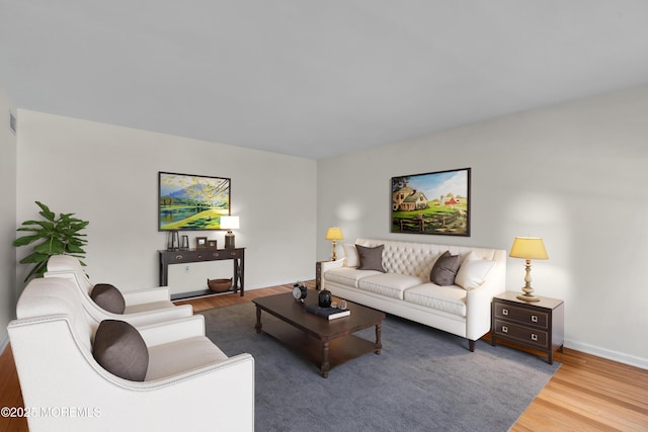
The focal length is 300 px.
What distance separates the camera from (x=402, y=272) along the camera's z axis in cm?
451

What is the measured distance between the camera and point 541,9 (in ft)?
5.89

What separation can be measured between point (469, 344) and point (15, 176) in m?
5.37

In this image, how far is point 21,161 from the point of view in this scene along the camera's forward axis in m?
3.59

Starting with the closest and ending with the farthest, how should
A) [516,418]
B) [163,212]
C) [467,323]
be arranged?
[516,418] < [467,323] < [163,212]

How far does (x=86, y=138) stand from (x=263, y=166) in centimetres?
262

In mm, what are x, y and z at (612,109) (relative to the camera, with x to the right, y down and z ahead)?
(2796, -1032, 2947)

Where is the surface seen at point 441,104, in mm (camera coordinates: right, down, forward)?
(1292, -1220, 3324)

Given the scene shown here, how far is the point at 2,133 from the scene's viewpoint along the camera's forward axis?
2.97 metres

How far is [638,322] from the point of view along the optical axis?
9.16ft

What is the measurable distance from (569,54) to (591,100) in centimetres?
117

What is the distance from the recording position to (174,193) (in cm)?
467

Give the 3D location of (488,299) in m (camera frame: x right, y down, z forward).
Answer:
(1.75, 0.89, 3.23)

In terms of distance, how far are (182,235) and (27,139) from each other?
6.98ft

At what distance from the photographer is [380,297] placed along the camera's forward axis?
154 inches

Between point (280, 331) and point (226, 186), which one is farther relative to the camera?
point (226, 186)

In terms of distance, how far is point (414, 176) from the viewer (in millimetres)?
4652

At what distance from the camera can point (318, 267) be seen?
4.92 metres

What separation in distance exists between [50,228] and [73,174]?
891 mm

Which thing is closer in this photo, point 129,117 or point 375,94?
point 375,94

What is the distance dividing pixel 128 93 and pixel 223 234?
267 centimetres

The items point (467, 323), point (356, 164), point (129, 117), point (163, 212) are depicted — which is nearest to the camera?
point (467, 323)

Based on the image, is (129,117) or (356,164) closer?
(129,117)
